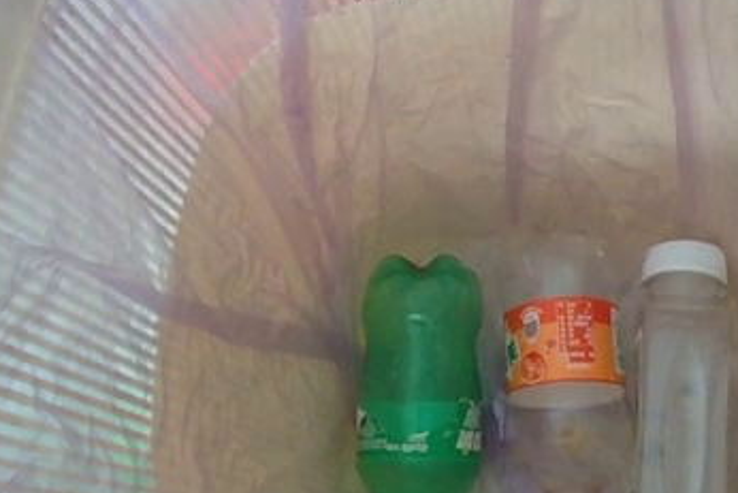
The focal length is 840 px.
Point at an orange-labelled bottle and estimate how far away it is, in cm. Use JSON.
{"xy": [564, 376], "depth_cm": 39.3}
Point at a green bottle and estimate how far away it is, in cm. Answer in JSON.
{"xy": [421, 404], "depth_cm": 40.2}
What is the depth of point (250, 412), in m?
0.334
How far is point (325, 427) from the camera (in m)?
0.403
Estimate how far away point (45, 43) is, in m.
0.224
